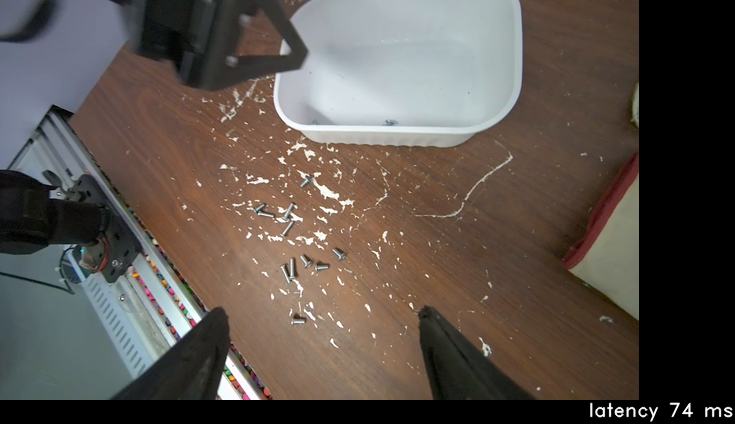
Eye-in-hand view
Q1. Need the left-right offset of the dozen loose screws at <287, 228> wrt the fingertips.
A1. 46 mm to the left

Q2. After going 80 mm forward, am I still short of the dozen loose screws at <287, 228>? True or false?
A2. true

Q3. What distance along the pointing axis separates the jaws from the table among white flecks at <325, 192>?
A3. 202 mm

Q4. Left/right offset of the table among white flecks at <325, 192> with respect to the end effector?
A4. 4 mm to the right

